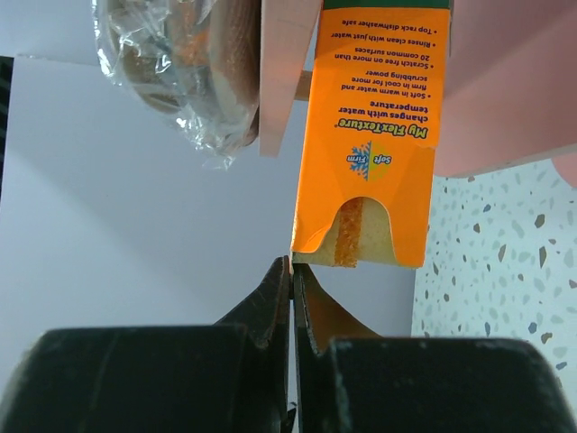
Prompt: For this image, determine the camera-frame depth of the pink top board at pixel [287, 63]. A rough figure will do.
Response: Around 13 centimetres.

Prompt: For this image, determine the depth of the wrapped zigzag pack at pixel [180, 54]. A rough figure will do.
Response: Around 14 centimetres.

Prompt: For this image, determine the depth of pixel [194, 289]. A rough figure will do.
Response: Around 78 centimetres.

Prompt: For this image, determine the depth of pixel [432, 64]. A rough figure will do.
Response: Around 12 centimetres.

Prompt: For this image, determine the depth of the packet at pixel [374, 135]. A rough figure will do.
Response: Around 12 centimetres.

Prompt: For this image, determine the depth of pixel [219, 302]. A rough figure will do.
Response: Around 79 centimetres.

